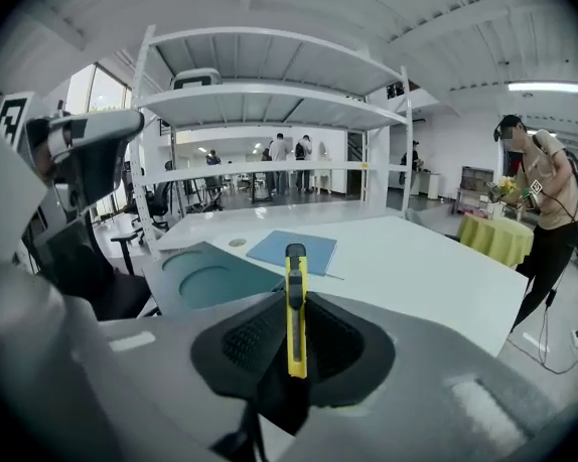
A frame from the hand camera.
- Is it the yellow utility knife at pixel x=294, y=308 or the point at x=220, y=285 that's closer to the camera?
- The yellow utility knife at pixel x=294, y=308.
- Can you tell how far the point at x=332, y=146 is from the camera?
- 351 cm.
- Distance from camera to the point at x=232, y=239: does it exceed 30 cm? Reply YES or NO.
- YES.
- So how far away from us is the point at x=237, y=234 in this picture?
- 55 cm.
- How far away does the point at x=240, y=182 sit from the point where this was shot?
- 457 cm.
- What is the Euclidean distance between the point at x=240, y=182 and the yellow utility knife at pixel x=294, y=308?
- 499 cm.
